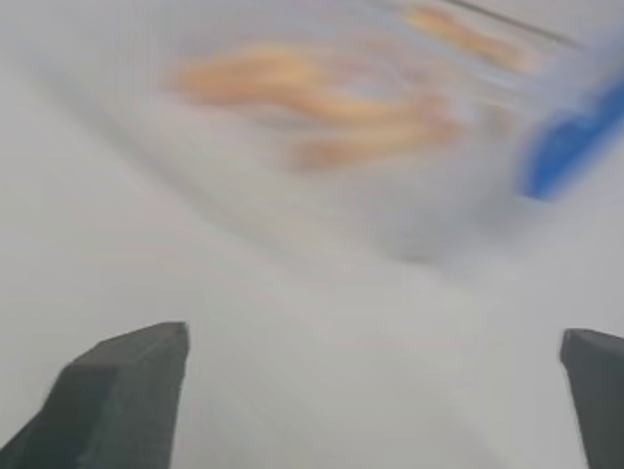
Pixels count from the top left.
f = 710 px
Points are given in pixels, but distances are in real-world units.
What's the length of the vector from the spot at (x=439, y=2) to the spot at (x=90, y=439)? No need to be exact.

That's roughly 0.32 m.

What's the length of the vector from the spot at (x=366, y=138) to the spot at (x=229, y=106)? No need to be exact.

That's roughly 0.05 m.

What's the length of the vector from the spot at (x=455, y=277) to the spot at (x=163, y=327)? No need to be exact.

That's roughly 0.13 m.

Distance from camera: which is greater, the spot at (x=455, y=277) or the spot at (x=366, y=138)?

It's the spot at (x=366, y=138).

Say the depth of the spot at (x=163, y=327). No need to be exact.

It's about 0.10 m away.

Is the spot at (x=90, y=439) more in the foreground than the spot at (x=232, y=131)? Write 1 for yes and 0 for no.

1

please estimate depth for the spot at (x=229, y=106)
No need to be exact.

Its depth is about 0.26 m.

